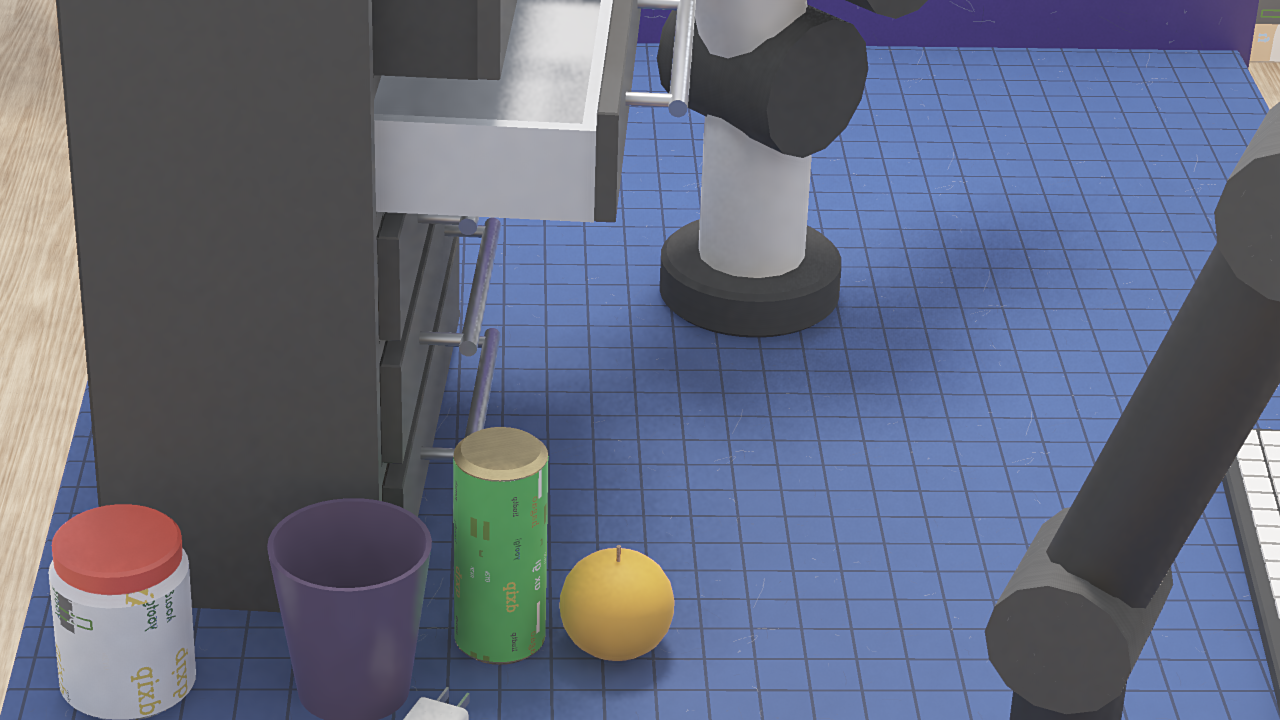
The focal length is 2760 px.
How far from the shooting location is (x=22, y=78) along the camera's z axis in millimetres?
3805

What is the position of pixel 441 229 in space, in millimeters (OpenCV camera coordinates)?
(-126, -83, 1754)

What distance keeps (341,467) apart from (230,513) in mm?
75

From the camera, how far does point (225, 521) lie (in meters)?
1.602

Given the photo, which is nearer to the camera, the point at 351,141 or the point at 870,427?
the point at 351,141

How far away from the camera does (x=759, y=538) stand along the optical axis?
1715mm

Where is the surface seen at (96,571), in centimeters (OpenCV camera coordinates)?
(-29.3, 11.4, 148.8)

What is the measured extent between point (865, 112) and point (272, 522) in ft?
2.670

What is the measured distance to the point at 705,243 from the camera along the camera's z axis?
194.0 centimetres

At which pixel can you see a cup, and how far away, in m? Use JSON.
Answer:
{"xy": [351, 626], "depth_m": 1.498}

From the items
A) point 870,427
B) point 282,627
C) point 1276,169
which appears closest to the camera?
point 1276,169

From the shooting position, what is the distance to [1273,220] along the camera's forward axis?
117.6cm

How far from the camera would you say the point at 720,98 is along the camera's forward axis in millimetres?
1859

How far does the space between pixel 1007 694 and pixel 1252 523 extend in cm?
23.5

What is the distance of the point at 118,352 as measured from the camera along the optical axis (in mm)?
1546

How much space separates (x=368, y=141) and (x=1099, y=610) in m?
0.463

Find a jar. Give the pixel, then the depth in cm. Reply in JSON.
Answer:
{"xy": [122, 612], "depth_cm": 149.6}

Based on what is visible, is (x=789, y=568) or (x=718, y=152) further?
(x=718, y=152)

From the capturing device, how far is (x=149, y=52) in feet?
4.762
